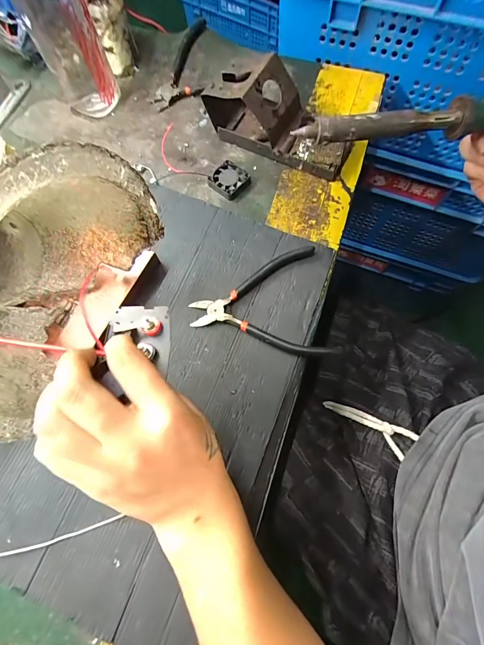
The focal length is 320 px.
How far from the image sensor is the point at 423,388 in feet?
1.31

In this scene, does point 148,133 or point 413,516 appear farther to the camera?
point 148,133

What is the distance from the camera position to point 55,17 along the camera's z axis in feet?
1.10

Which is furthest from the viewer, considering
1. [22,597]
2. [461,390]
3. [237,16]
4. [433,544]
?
[237,16]

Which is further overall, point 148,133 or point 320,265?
point 148,133

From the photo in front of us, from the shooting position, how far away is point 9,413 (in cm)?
22.1

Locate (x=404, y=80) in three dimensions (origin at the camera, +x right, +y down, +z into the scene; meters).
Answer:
(0.236, -0.351, 0.464)

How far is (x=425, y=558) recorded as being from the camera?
30.1 centimetres

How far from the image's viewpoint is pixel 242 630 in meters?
0.19

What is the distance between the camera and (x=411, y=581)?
302mm

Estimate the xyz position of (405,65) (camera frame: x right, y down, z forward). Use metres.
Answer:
(0.228, -0.358, 0.446)

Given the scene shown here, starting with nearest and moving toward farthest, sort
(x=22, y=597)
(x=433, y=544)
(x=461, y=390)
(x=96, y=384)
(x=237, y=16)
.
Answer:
(x=96, y=384), (x=22, y=597), (x=433, y=544), (x=461, y=390), (x=237, y=16)

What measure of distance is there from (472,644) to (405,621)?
6.4 cm

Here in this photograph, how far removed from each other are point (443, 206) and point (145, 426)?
0.69 metres

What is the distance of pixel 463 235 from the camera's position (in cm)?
68.7

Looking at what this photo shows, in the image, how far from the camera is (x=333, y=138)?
0.892 ft

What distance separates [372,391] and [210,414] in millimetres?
224

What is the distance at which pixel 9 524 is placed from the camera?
285 millimetres

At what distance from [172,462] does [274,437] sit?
0.14m

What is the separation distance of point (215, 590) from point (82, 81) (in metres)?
0.54

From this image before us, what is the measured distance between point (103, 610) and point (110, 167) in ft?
1.15

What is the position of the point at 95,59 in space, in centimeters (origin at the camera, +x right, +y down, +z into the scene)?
(-17.8, -32.0, 38.9)
